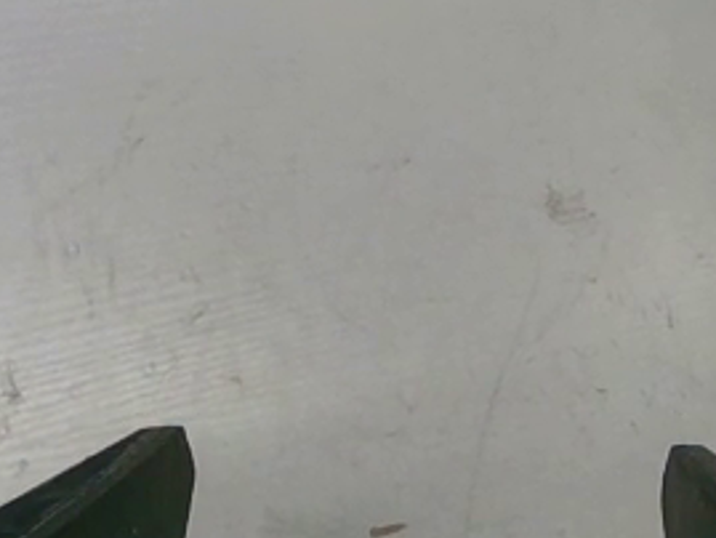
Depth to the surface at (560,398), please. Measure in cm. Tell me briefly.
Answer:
The distance from the camera to the surface at (560,398) is 36.1cm.
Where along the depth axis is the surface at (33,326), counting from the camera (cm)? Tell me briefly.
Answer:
Looking through the camera, the surface at (33,326) is about 33.0cm away.
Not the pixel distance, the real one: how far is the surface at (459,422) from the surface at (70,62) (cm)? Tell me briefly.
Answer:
The distance from the surface at (459,422) to the surface at (70,62) is 17.1cm.
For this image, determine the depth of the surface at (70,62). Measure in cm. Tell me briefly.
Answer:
The depth of the surface at (70,62) is 34.6cm.
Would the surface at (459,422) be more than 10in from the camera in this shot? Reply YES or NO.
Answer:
YES
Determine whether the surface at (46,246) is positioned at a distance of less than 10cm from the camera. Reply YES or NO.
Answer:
NO
